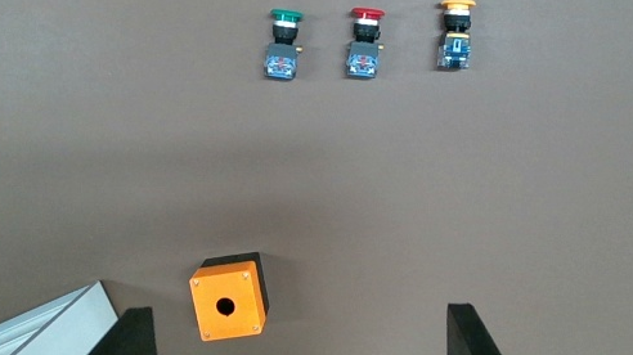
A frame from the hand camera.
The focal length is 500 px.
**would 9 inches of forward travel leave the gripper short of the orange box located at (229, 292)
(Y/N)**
Y

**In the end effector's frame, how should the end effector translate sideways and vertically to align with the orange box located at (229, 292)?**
4.1 inches to the left and 6.7 inches down

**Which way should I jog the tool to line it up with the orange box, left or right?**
left

